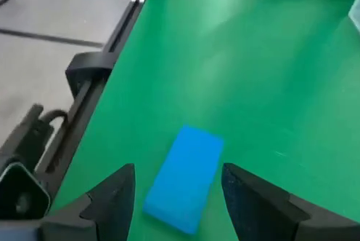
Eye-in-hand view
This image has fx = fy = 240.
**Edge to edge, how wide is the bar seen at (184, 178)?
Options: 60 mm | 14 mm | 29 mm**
29 mm

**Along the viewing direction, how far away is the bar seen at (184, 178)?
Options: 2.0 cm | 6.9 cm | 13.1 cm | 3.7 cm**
13.1 cm

